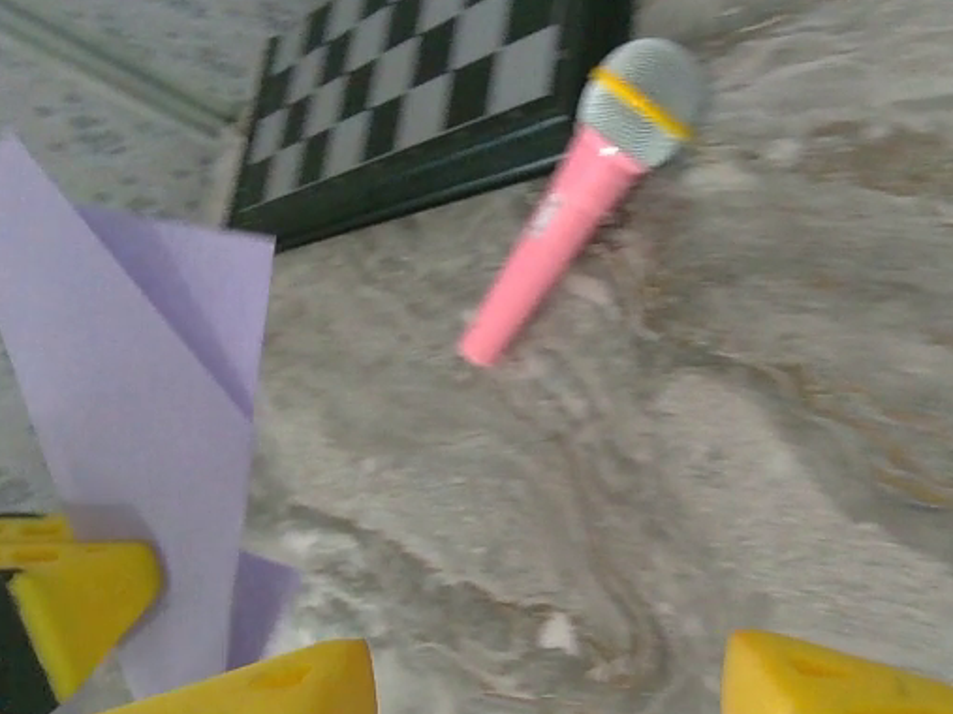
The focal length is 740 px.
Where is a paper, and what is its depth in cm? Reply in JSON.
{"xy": [128, 316], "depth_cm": 19.4}
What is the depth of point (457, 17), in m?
0.43
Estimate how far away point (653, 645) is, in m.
0.30
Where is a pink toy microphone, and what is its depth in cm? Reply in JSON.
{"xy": [641, 100], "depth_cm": 31.6}
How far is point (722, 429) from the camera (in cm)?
30.3
